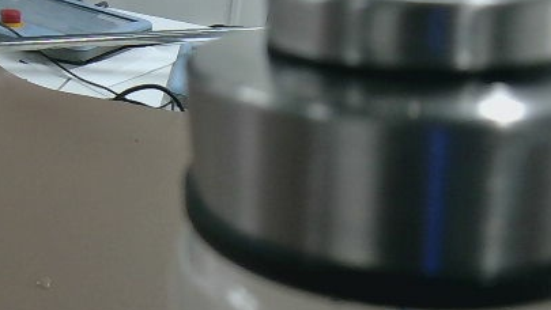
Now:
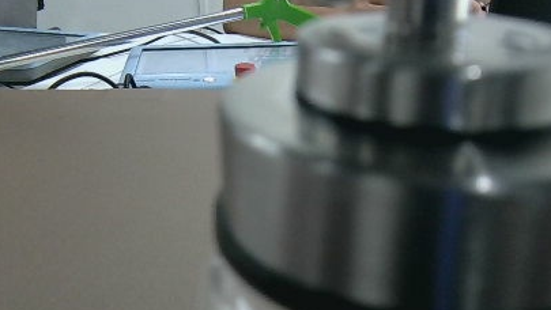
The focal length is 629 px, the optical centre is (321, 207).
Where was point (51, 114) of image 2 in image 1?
[126, 135]
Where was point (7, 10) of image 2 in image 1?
out of view
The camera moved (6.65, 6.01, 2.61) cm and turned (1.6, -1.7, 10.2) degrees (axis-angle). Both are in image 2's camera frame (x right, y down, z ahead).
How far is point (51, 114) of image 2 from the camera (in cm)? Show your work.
Same point in image 1: (126, 135)
Lens distortion: small
With the camera's turn undone = (126, 135) rotated by (-1.6, 1.7, -10.2) degrees = (139, 187)
Parallax in x = 139 - 51 = 88 px
Pixels from centre = 139 - 321 = -182 px
Depth = (focal length * move right - pixels from centre * move ahead) / parallax = (629 * 6.65 - (-182) * 2.61) / 88 = (4182.85 - (-475.02)) / 88 = 4657.87 / 88 = 52.9 cm
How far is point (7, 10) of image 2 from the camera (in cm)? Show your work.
Same point in image 1: out of view, so can't triangulate
Estimated depth ~ 133.5 cm
